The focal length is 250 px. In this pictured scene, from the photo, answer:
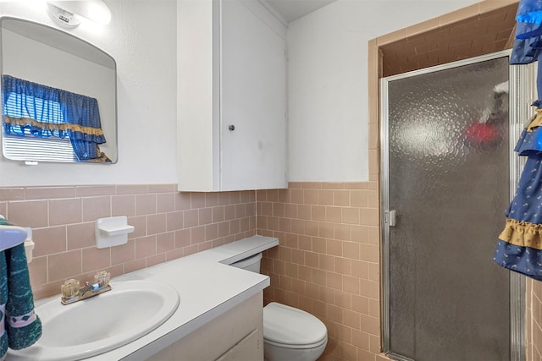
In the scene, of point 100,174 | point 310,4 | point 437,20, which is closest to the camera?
point 100,174

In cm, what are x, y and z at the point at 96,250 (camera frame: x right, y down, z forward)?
(-75, 30, 106)

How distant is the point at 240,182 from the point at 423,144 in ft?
3.39

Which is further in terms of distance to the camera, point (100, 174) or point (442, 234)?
point (442, 234)

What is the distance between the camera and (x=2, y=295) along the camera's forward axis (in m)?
0.55

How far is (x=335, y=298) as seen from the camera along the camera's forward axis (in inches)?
62.7

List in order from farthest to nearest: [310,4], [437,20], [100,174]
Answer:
[310,4] > [437,20] > [100,174]

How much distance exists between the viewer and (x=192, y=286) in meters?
1.02

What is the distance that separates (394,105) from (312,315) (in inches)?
54.4

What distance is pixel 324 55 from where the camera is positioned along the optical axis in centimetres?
160

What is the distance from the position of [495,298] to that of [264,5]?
2039 mm

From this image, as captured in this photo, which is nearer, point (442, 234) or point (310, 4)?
point (442, 234)

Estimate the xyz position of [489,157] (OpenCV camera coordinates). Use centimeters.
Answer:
(107, -11, 120)

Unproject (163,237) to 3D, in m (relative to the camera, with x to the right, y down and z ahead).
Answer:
(-0.57, 0.30, 1.30)

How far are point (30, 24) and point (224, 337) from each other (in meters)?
1.35

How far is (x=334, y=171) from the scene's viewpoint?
1589 millimetres

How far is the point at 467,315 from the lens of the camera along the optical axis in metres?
1.25

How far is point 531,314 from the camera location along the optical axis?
3.64 ft

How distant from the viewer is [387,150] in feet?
4.75

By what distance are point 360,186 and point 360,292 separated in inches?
25.4

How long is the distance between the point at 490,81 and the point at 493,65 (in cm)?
8

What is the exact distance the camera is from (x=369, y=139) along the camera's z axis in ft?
4.75

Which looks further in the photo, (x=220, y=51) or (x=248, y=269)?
(x=248, y=269)
